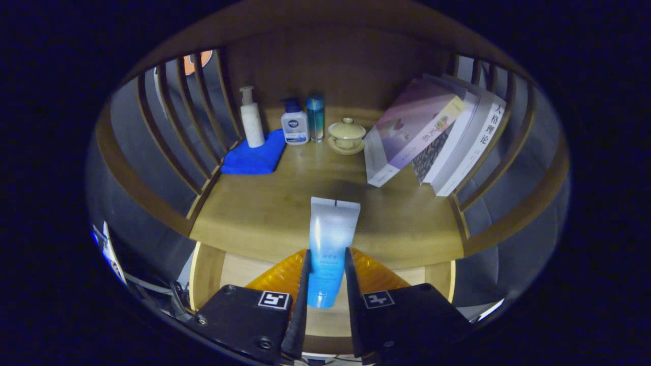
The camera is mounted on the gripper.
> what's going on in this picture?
a gripper is holding a blue and white squeeze tube in front of a wooden shelf with bottles, a blue cloth, a small lidded pot and some books on it.
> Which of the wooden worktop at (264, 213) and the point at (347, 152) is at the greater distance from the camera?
point at (347, 152)
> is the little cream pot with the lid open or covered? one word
covered
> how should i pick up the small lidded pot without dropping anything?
grip the body, keep it level so the lid stays on
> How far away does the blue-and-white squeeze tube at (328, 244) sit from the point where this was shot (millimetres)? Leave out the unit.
140
